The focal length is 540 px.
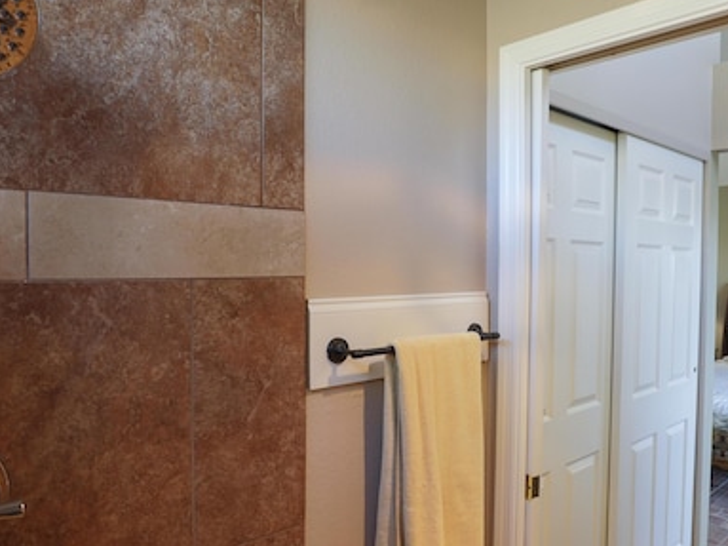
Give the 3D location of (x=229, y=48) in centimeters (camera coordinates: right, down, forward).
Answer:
(-25, -41, 100)

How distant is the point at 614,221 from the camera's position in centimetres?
218

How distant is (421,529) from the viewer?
1.20 m

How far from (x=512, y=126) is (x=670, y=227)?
1.41 meters

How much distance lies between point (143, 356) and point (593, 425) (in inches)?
70.5

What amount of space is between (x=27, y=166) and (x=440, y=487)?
40.8 inches

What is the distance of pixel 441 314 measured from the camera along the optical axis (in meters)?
1.39

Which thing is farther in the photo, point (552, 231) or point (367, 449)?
point (552, 231)

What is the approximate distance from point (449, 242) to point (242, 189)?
2.02 feet

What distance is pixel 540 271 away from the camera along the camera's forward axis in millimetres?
1498

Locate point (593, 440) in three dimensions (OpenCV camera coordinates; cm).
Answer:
(89, 65, 209)

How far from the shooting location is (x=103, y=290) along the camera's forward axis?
865 mm

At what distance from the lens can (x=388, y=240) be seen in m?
1.29

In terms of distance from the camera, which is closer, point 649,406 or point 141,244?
point 141,244

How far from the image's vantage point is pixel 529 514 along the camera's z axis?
150cm

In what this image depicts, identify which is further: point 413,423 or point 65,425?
point 413,423

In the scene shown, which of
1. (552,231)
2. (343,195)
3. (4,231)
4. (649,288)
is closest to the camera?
(4,231)

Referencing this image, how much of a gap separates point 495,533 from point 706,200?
6.91 feet

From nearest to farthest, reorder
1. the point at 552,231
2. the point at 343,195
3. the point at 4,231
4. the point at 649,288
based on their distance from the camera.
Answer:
the point at 4,231, the point at 343,195, the point at 552,231, the point at 649,288

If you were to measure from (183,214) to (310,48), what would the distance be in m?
0.46

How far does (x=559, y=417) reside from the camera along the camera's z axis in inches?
76.1

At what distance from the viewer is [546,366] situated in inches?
73.4

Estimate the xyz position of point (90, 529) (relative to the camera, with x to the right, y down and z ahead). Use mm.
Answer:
(-434, 408, 851)
